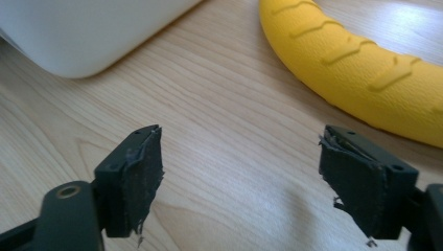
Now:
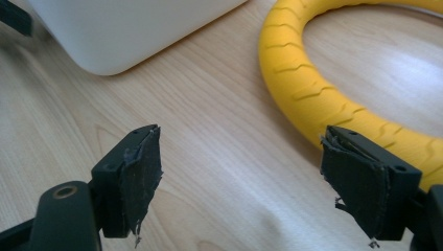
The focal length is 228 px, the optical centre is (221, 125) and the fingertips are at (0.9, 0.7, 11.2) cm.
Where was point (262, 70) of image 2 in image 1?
[271, 43]
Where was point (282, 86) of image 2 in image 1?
[306, 51]
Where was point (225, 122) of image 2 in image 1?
[239, 110]
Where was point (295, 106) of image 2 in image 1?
[328, 72]
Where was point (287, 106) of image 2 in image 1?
[316, 74]
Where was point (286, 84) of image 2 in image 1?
[312, 47]
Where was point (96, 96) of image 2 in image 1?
[72, 104]
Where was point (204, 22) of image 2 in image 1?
[189, 5]
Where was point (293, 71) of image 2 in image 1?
[317, 31]
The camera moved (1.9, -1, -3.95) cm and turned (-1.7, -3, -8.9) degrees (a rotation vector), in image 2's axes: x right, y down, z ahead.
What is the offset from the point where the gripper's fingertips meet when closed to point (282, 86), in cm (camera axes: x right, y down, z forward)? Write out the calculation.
Same point in image 1: (306, 51)
Lens distortion: small
With the camera's turn undone = (306, 51) rotated by (1.7, 3, 8.9) degrees = (332, 57)
Parallax in x = 332 - 282 = 50 px
Pixels from centre = 332 - 221 = 111 px
Depth = (focal length · move right - pixels from centre · move ahead) / parallax = (228 · 1.9 - 111 · (-3.95)) / 50 = (433.2 - (-438.45)) / 50 = 871.65 / 50 = 17.4 cm
Right of the camera = (x - centre x) · depth / focal length = (282 - 221) · 17.4 / 228 = 4.7 cm
Down from the camera = (y - centre y) · depth / focal length = (86 - 125) · 17.4 / 228 = -3.0 cm
From the fingertips = (right, down, depth) - fingertips = (4.7, -3.0, 17.4) - (0.9, 0.7, 11.2) = (3.8, -3.7, 6.2) cm
If I closed now, would that point be between the fingertips? no
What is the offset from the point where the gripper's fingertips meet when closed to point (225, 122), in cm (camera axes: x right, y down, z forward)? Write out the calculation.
Same point in image 1: (239, 110)
Lens distortion: small
With the camera's turn undone = (239, 110) rotated by (1.7, 3, 8.9) degrees = (254, 107)
Parallax in x = 254 - 225 = 29 px
Pixels from centre = 254 - 221 = 33 px
Depth = (focal length · move right - pixels from centre · move ahead) / parallax = (228 · 1.9 - 33 · (-3.95)) / 29 = (433.2 - (-130.35)) / 29 = 563.55 / 29 = 19.4 cm
Right of the camera = (x - centre x) · depth / focal length = (225 - 221) · 19.4 / 228 = 0.3 cm
Down from the camera = (y - centre y) · depth / focal length = (122 - 125) · 19.4 / 228 = -0.3 cm
From the fingertips = (right, down, depth) - fingertips = (0.3, -0.3, 19.4) - (0.9, 0.7, 11.2) = (-0.6, -1.0, 8.2) cm
If I closed now, would that point be between the fingertips? no
